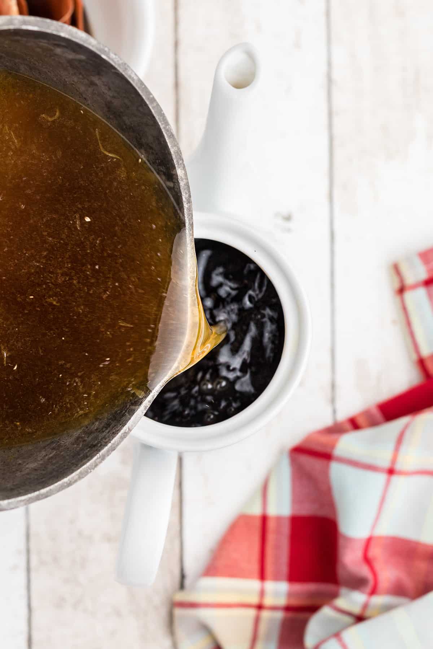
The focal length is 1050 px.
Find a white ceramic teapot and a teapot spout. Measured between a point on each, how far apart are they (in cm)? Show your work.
White ceramic teapot: at (234, 230), depth ≈ 42.8 cm
Teapot spout: at (229, 139), depth ≈ 40.9 cm
Gap across the image ≈ 3.4 cm
Depth gap = 42.8 - 40.9 = 1.9 cm
Distance = sqrt(gap across the image^2 + depth gap^2) = sqrt(3.4^2 + 1.9^2) = 3.9 cm
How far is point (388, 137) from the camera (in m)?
0.55
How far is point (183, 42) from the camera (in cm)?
53.7
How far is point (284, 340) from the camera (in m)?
0.43
